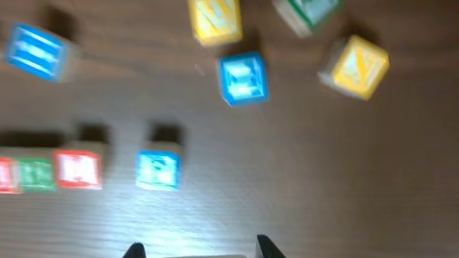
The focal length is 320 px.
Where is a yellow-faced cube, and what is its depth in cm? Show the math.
Pixel: (213, 0)
Opposite edges: (191, 18), (238, 10)
Size in the image = sqrt((238 - 191)**2 + (18 - 10)**2) = 48 px
Actual size ~ 3.2 cm
Distance = focal length * actual size / size in the image = 320 * 3.2 / 48 = 21.3 cm
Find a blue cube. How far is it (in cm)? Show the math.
Pixel: (241, 68)
Opposite edges: (239, 55), (247, 104)
Size in the image = sqrt((247 - 239)**2 + (104 - 55)**2) = 50 px
Actual size ~ 3.5 cm
Distance = focal length * actual size / size in the image = 320 * 3.5 / 50 = 22.4 cm
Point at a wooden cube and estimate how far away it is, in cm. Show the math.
Pixel: (353, 71)
Opposite edges: (332, 54), (380, 81)
Size in the image = sqrt((380 - 332)**2 + (81 - 54)**2) = 55 px
Actual size ~ 3.9 cm
Distance = focal length * actual size / size in the image = 320 * 3.9 / 55 = 22.7 cm
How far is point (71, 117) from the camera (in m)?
0.27
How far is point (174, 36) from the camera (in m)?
0.25
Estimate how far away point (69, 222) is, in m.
0.29
